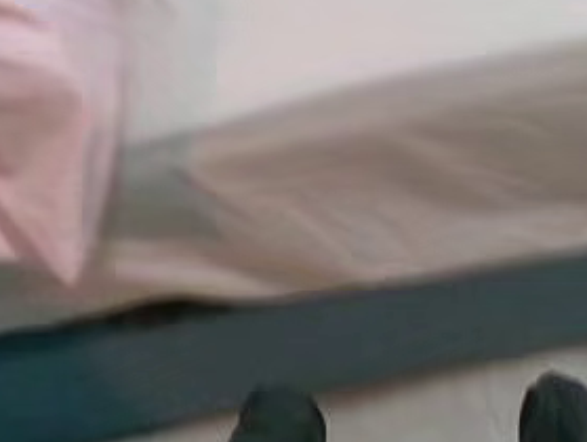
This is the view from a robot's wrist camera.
| range to the spot at pixel (142, 154) | 671 mm |
| range to the spot at pixel (55, 53) | 603 mm |
| which nearer the spot at pixel (442, 329) vs the spot at pixel (428, 104) | the spot at pixel (428, 104) |
| lens-to-spot at pixel (524, 97) distance | 655 mm |
| the spot at pixel (442, 329) ↔ the spot at pixel (142, 154) distance | 357 mm |
